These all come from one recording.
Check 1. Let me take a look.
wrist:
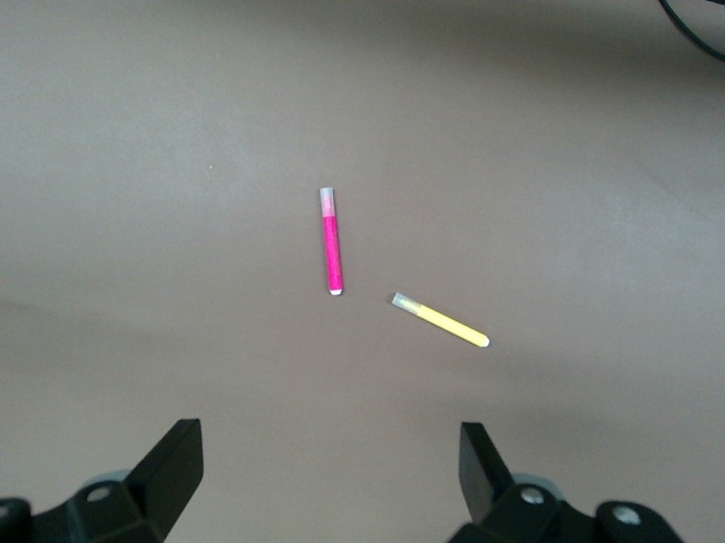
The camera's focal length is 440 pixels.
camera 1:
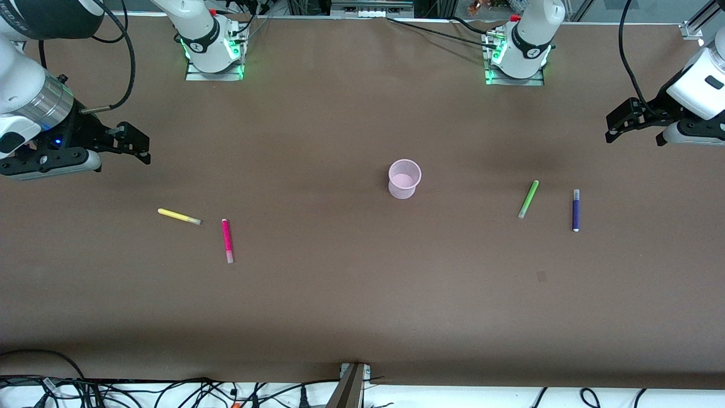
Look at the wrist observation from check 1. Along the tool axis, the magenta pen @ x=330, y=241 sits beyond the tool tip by 38.9 cm.
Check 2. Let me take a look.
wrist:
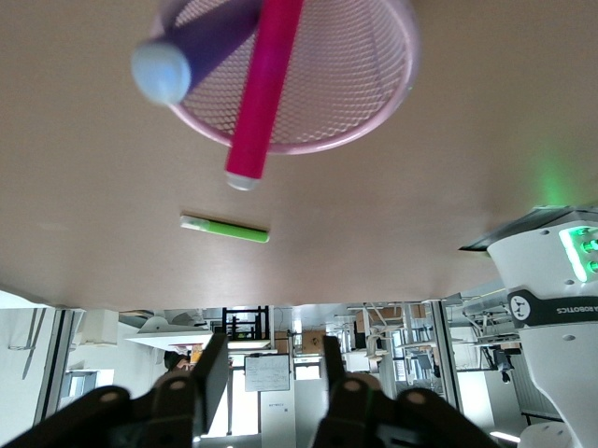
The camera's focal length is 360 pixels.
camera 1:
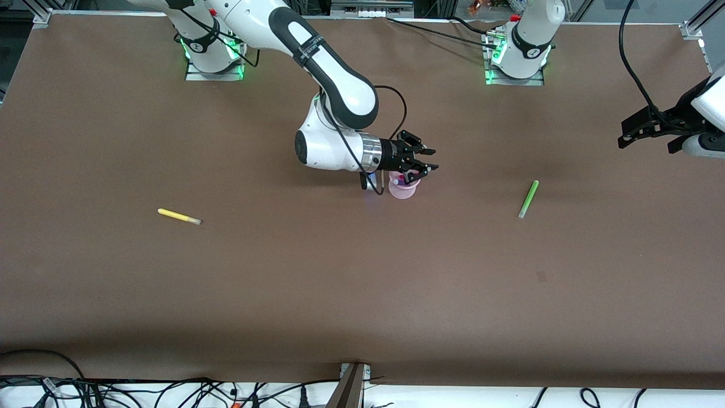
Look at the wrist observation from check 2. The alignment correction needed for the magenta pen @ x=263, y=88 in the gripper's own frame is 0.2 cm to the left and 11.1 cm up.
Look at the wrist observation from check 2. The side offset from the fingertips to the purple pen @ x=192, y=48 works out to 2.1 cm to the left.
